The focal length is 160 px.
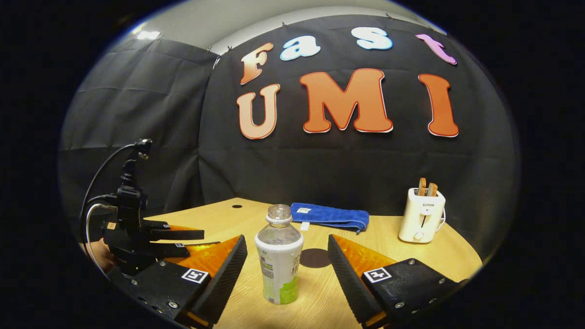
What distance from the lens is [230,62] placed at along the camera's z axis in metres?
0.908

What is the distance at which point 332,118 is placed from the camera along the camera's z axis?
0.579 m

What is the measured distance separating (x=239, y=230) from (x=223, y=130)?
2.165 feet

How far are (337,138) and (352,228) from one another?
0.373 meters

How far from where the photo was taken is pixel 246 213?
0.635 meters

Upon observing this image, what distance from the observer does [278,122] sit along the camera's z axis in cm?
68.7

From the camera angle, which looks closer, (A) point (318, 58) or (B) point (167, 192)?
(A) point (318, 58)

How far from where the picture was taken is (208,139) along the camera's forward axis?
914 mm

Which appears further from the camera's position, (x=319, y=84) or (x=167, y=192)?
(x=167, y=192)

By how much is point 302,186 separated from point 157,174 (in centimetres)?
92.4

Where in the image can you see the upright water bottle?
(279, 256)

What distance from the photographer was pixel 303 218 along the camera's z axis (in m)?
0.551

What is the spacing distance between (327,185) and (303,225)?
205mm

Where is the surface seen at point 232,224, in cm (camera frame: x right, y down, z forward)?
(-22.8, 25.8, 53.0)

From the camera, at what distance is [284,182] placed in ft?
2.311

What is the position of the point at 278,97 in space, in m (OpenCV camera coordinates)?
(-0.063, -0.358, 0.681)

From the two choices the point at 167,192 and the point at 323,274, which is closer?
the point at 323,274

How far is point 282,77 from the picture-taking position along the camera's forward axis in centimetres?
66.6
